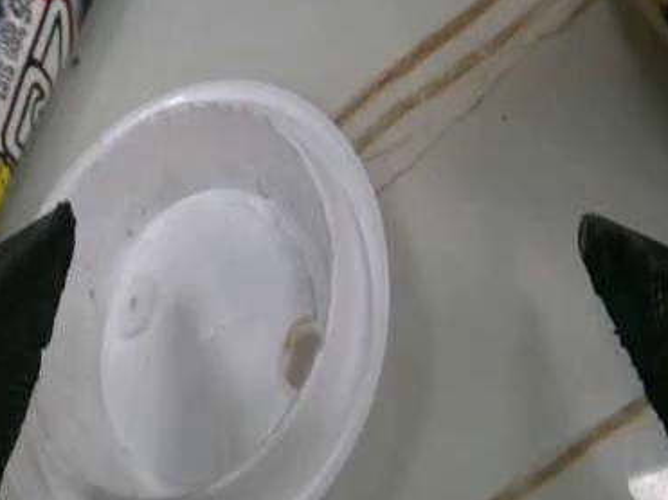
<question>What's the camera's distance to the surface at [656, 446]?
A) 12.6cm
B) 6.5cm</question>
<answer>A)</answer>
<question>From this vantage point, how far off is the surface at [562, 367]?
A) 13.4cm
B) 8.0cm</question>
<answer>A)</answer>
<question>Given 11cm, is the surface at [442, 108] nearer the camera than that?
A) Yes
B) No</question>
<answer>B)</answer>
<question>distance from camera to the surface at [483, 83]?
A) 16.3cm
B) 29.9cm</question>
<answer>A)</answer>
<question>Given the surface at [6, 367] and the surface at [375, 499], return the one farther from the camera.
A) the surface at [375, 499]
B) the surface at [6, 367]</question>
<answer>A)</answer>
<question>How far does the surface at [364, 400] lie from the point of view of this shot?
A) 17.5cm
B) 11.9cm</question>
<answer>B)</answer>
